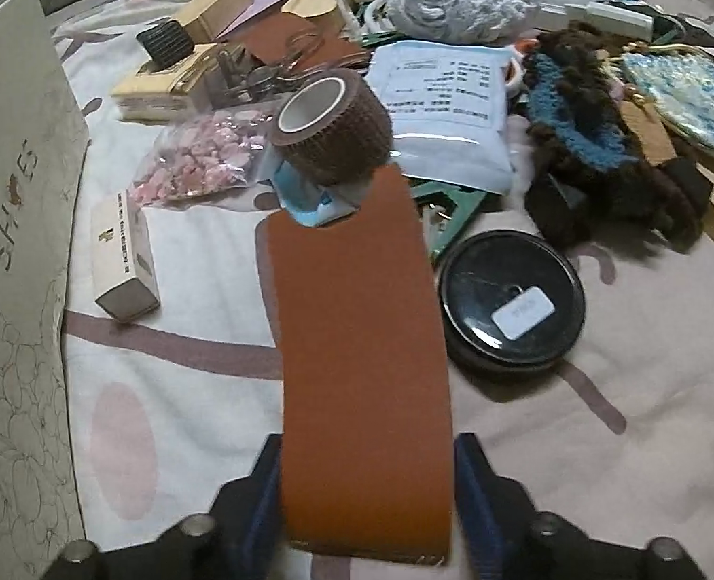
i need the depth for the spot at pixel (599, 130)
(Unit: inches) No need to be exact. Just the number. 5
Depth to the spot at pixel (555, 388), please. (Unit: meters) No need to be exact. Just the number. 0.12
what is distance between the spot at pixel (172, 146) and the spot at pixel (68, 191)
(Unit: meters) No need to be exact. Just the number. 0.06
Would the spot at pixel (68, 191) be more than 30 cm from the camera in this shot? no
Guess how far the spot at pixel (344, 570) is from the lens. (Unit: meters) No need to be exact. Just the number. 0.10
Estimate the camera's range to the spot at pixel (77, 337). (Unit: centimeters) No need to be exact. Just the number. 14
